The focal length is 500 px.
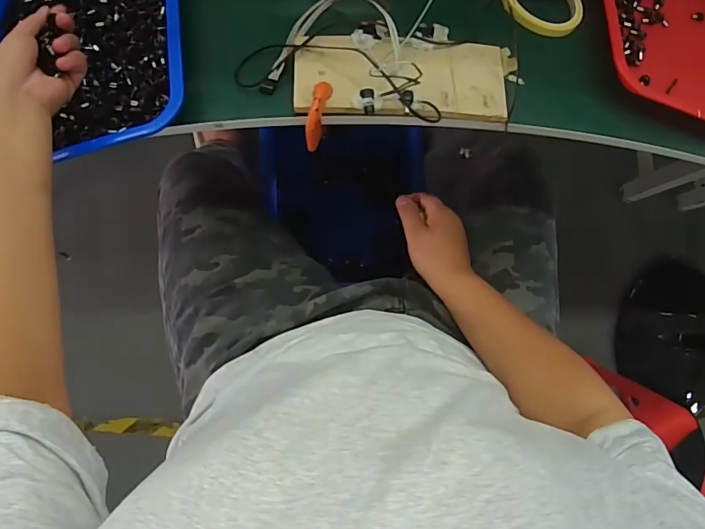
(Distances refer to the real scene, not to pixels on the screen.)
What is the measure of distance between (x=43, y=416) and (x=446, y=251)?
1.453ft

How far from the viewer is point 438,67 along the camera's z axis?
458 millimetres

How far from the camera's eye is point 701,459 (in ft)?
2.162

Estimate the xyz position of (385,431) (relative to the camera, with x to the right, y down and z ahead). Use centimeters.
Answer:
(2.4, 11.6, 33.9)

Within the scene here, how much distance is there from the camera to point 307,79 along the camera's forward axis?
0.455m

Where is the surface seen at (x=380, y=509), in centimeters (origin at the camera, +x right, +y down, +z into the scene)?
(1.8, 13.6, 25.8)

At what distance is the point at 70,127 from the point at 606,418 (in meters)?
0.568

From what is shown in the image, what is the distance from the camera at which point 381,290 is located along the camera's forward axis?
0.591 meters

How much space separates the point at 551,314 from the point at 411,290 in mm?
196

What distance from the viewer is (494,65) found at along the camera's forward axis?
18.05 inches

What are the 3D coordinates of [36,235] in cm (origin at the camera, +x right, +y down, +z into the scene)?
(-22.6, -3.0, 31.3)

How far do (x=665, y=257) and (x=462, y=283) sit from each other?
1043mm

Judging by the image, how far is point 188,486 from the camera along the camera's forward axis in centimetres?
26.6

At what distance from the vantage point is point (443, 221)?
60.1 centimetres

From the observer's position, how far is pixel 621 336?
1.270 m

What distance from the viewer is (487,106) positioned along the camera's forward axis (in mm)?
453
